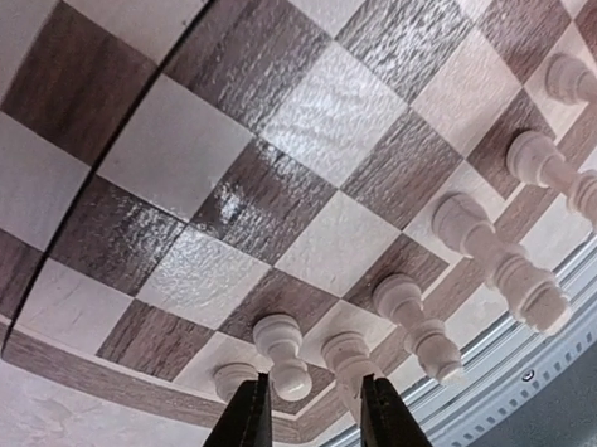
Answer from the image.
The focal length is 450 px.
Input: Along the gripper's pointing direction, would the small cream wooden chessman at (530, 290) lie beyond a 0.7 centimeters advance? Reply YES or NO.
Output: YES
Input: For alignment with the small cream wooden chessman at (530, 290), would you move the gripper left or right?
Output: Right
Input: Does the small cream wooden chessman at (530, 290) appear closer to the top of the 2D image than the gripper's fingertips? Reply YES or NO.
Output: YES
